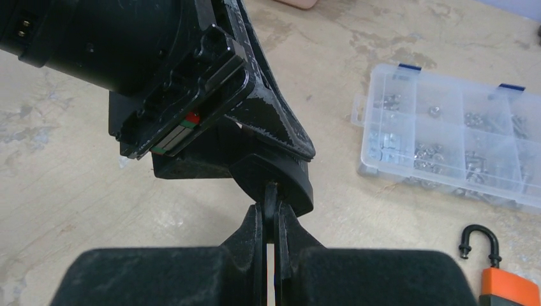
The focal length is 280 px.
what is distance of the spot at pixel (415,212) to the camera
Its depth is about 292 mm.
Order the spot at pixel (53,190) and the key at (271,206) by distance to the camera: which is closest?
The key at (271,206) is closest.
Compute the depth of the padlock at (510,287) in camera coordinates.
It's about 243 mm away.
Give me the range from the camera to the spot at pixel (376,109).
Roughly 302 mm.
What is the distance between the camera and the spot at pixel (245,88)?
About 107 mm from the camera.
Which one's nearer, the spot at pixel (105,28) or the spot at pixel (61,141)?
The spot at pixel (105,28) is nearer the lens.
Roughly how far is the padlock at (510,287) from the key at (271,206) in the actual scene?
254 mm
